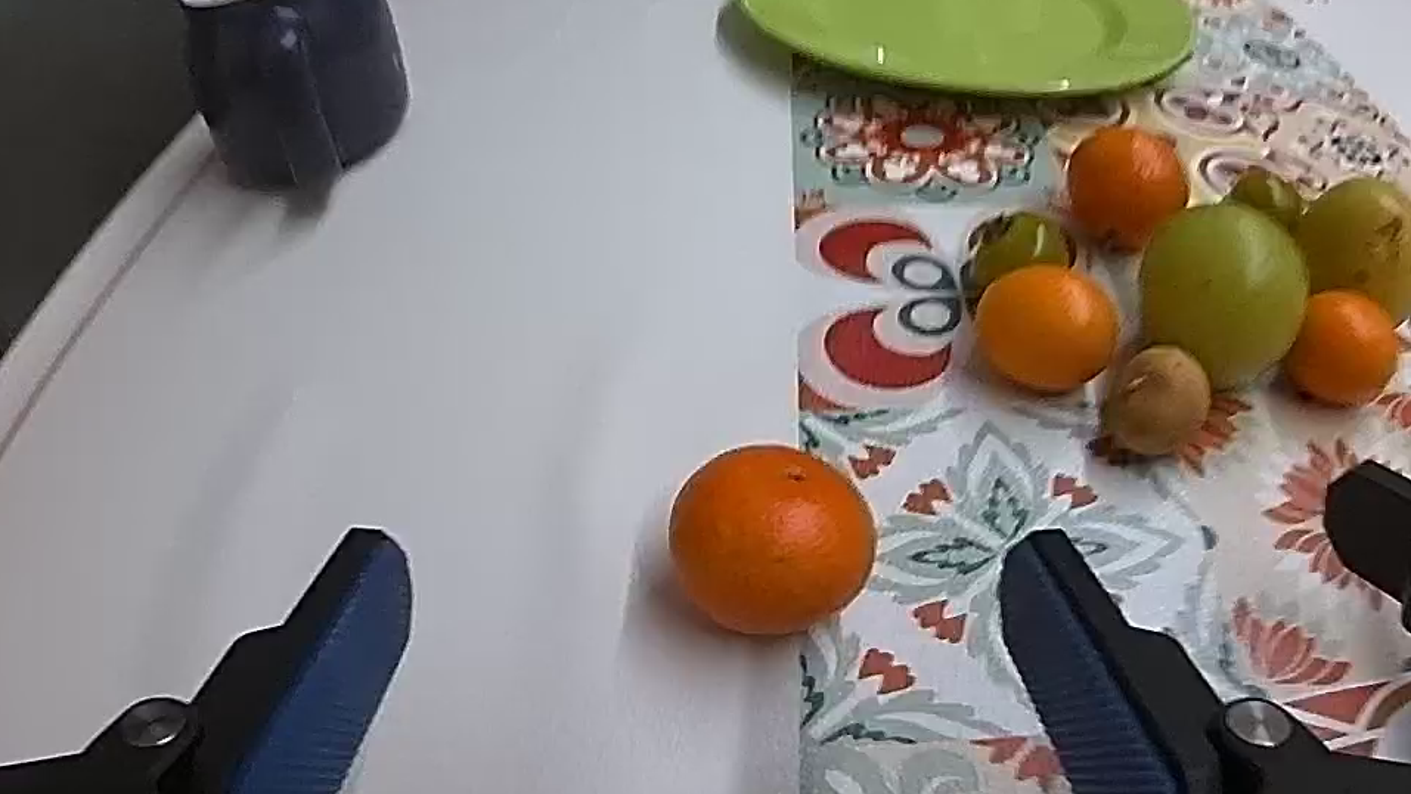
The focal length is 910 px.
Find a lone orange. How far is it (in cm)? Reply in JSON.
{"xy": [772, 537], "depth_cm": 16.6}
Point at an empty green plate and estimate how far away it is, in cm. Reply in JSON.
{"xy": [961, 6], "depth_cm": 41.4}
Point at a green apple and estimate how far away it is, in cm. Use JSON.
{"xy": [1224, 294], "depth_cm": 20.0}
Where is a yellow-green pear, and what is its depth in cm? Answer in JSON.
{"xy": [1364, 230], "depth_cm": 21.0}
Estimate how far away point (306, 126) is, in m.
0.298
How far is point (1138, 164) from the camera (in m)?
0.252
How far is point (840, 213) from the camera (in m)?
0.297
